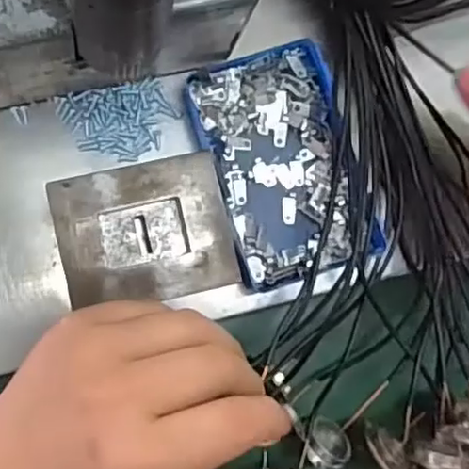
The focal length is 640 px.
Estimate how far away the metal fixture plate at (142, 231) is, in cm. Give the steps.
Edges: (58, 252), (227, 216)
Actual span ~ 8.2 cm
Span in pixels = sqrt((227 - 58)**2 + (252 - 216)**2) = 173 px
Distance = focal length * actual span / span in pixels = 640 * 8.2 / 173 = 30.3 cm
